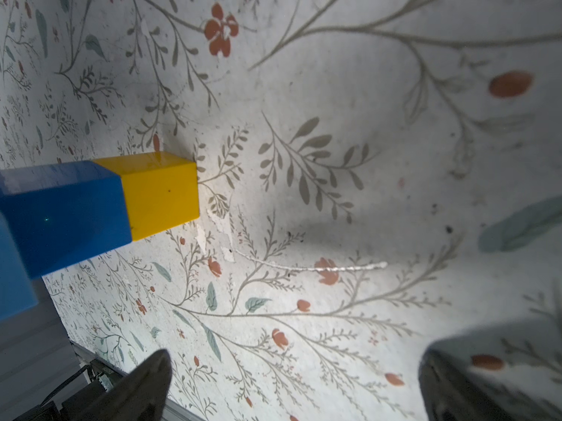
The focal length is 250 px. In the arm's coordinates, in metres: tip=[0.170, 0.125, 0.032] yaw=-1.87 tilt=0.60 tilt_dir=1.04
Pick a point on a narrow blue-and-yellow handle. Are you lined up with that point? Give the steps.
Narrow blue-and-yellow handle: at (112, 202)
Where the gripper would land if lowered straight down: (332, 320)
Offset right in the picture ≈ -0.088 m
Offset up in the picture ≈ 0.049 m
Picture right, in the arm's axes = (cos(yaw), sin(yaw)) = (cos(-1.87), sin(-1.87)) = (-0.295, -0.956)
Picture up, in the arm's axes = (-sin(yaw), cos(yaw)) = (0.956, -0.295)
Move = offset right × picture right + offset up × picture up = -0.088 × (-0.295, -0.956) + 0.049 × (0.956, -0.295) = (0.073, 0.070) m
New position = tip + move = (0.170, 0.125) + (0.073, 0.070) = (0.243, 0.195) m
Length of the move = √(0.073² + 0.070²) = 0.101 m
Lined up (within 0.02 m)? 0.101 ≥ 0.02, so no
